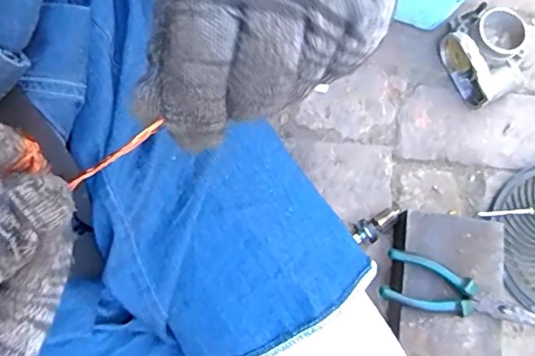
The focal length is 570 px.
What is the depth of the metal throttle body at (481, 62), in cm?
78.7
